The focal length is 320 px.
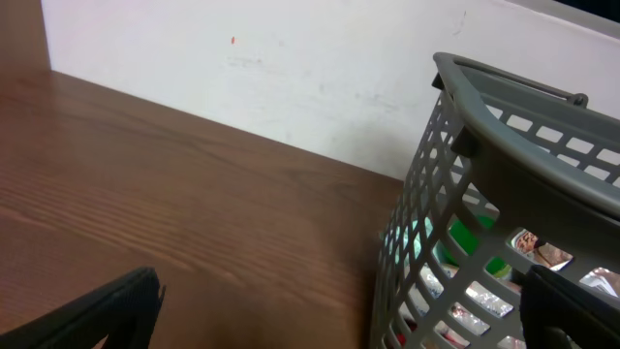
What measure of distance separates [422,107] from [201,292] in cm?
47.6

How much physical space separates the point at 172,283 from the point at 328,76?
417 mm

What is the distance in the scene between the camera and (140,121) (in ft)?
1.864

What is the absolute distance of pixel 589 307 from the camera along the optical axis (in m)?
0.065

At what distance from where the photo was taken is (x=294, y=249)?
16.79 inches

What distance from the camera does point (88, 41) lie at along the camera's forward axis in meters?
0.588

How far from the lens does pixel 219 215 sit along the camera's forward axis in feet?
1.433

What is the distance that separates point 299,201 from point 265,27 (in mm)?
302

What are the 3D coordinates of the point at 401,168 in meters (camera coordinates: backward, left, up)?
(-0.654, -0.186, 0.014)

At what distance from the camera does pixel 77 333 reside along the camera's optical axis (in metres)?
0.063

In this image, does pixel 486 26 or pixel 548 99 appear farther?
pixel 486 26

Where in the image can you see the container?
[542, 145]

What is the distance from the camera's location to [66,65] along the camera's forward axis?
2.032ft

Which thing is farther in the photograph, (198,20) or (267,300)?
(198,20)

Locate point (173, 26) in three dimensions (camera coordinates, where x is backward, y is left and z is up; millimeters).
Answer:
(-555, 245, 264)

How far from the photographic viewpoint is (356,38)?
528 millimetres

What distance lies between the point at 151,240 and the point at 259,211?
0.491 ft

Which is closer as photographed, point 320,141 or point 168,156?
point 168,156
